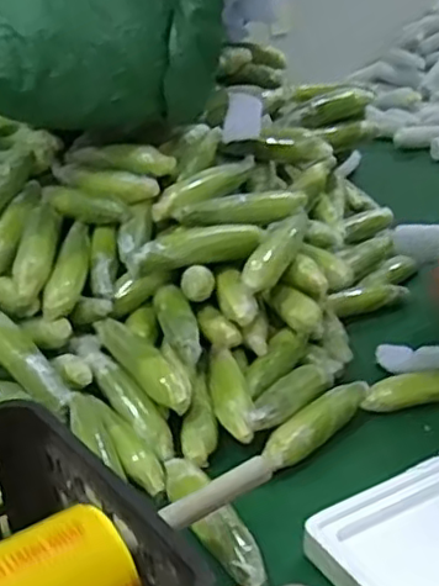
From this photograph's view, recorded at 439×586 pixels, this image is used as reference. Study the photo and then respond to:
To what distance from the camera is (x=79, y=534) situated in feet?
1.76

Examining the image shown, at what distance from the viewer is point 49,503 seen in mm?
737

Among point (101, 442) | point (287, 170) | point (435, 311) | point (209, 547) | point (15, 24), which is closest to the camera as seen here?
point (209, 547)

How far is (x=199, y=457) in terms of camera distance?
1.01 m

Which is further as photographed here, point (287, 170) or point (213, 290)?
point (287, 170)

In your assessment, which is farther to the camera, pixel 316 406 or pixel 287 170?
pixel 287 170

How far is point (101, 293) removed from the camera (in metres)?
1.20

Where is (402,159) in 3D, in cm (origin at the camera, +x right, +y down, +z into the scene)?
(50.8, -36.3, 215.1)

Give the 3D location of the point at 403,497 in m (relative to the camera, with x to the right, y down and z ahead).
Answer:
(0.224, 0.249, 0.890)

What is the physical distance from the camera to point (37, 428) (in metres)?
0.71

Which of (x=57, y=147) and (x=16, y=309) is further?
(x=57, y=147)

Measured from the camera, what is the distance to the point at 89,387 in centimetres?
109.5

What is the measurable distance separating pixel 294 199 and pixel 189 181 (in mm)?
178

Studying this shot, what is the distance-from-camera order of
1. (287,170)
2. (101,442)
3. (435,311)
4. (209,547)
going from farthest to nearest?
(287,170), (435,311), (101,442), (209,547)

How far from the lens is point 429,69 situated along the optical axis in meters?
2.52

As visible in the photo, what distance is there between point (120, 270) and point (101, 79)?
0.30m

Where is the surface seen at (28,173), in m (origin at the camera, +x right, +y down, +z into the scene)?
(-0.325, -0.200, 1.295)

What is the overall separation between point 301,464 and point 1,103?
0.70m

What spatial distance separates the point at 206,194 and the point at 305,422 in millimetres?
445

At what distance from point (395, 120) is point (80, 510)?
191.7 cm

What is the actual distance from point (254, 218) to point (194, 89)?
0.23 metres

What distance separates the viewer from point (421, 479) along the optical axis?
0.91 metres

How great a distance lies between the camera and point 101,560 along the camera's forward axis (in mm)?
528
